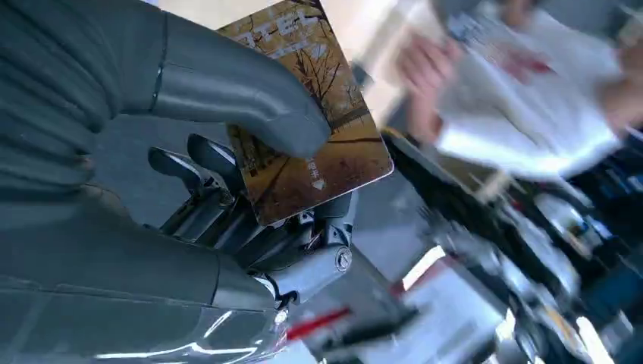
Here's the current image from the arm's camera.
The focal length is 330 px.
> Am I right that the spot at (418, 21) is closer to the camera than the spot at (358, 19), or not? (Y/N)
N
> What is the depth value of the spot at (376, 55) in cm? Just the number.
51.2
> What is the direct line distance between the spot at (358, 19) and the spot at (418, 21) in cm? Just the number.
14.6
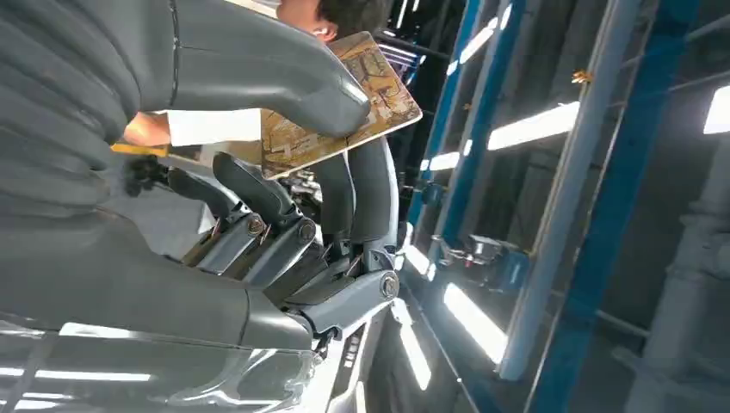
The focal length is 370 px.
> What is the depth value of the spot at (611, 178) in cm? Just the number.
199.1
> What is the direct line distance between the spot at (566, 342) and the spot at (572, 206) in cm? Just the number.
80.7
